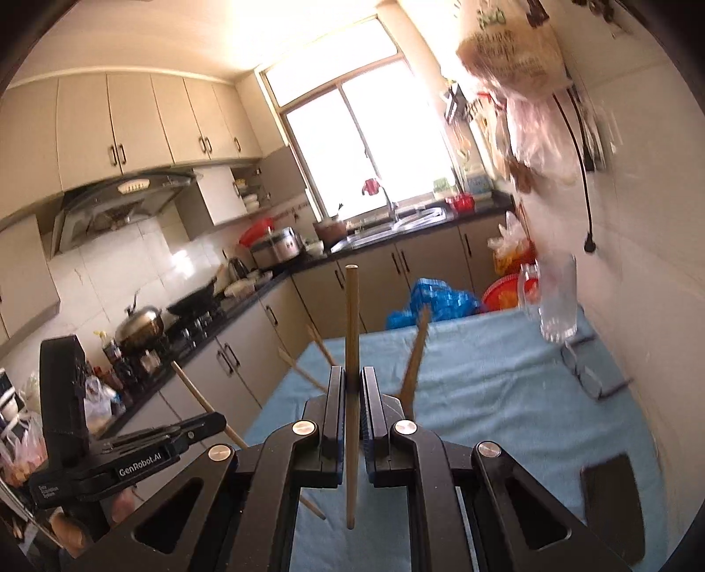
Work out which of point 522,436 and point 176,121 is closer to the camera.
point 522,436
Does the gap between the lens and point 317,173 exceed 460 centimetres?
no
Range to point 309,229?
around 215.8 centimetres
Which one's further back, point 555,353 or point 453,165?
point 453,165
